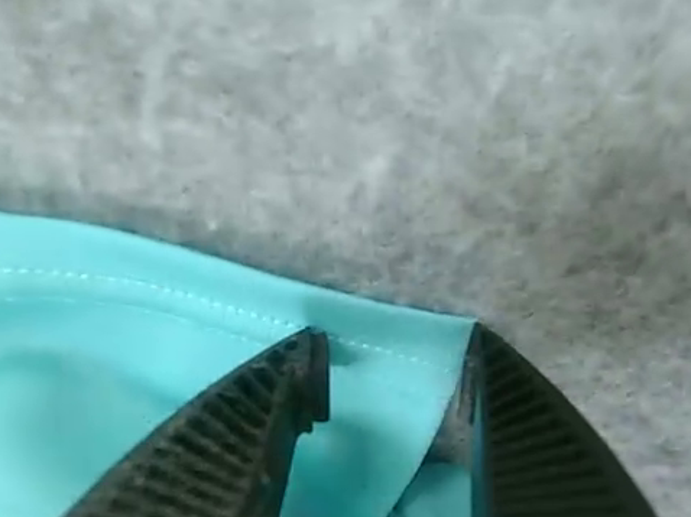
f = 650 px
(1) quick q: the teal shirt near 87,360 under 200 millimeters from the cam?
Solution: yes
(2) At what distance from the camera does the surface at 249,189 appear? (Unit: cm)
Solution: 11.3 centimeters
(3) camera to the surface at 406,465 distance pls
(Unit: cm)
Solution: 13.1 centimeters
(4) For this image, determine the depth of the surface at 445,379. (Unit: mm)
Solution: 128 millimeters
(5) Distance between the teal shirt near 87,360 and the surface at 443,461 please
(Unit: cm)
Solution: 7.6 centimeters
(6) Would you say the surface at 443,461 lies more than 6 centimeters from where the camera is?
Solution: yes
